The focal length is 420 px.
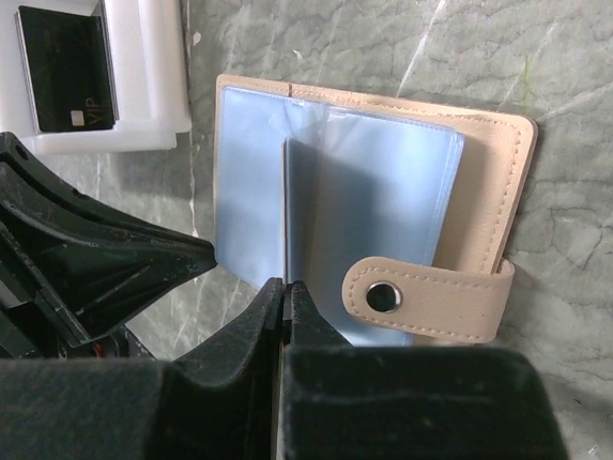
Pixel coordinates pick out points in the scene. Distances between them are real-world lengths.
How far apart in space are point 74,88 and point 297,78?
22.8cm

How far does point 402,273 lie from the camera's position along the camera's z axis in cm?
11.7

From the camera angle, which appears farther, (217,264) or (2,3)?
(2,3)

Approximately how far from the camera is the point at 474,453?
0.03 meters

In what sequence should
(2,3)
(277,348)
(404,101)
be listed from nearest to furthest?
(277,348), (404,101), (2,3)

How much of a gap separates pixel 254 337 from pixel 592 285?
0.09m

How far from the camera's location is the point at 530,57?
0.372 feet

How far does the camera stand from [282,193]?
7.11 inches

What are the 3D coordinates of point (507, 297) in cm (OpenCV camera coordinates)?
(6.2, 2.1, 12.8)

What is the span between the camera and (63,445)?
0.03 metres

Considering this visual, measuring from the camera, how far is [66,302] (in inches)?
7.64

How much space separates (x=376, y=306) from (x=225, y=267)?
0.13 metres

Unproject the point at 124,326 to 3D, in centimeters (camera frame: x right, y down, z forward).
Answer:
(-18.3, 9.7, 41.7)

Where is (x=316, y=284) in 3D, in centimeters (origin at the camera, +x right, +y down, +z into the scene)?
(0.4, 2.2, 17.1)

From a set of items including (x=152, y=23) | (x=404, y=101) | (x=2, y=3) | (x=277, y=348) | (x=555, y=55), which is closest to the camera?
(x=277, y=348)

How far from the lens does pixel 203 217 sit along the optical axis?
0.26 m

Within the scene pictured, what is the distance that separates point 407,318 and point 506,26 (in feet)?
0.28

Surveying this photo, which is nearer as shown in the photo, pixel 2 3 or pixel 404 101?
pixel 404 101

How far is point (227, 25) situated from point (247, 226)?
0.10 m

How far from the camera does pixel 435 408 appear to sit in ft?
0.10

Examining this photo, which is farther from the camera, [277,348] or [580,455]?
[580,455]

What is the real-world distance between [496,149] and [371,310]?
5.9cm

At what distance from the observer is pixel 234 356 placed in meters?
0.08
